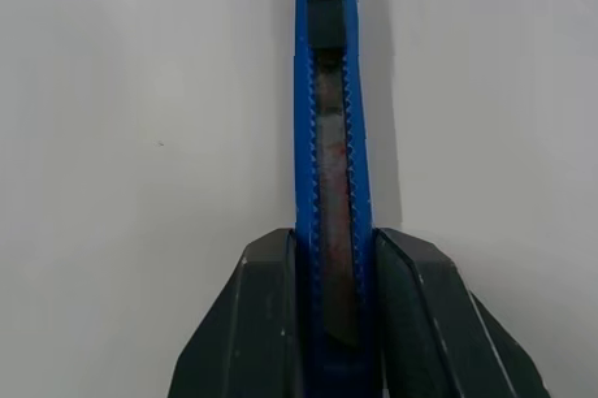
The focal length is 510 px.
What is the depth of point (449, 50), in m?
0.120
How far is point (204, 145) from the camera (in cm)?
11.4
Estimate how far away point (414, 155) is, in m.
0.111
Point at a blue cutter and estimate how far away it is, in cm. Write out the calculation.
Pixel: (329, 98)
Edges: (295, 193), (369, 190)
Size in the image = √((369 − 295)² + (193 − 190)²) = 74 px
Real size ≈ 1.4 cm
Depth = focal length × real size ÷ size in the image = 510 × 1.4 ÷ 74 = 9.6 cm
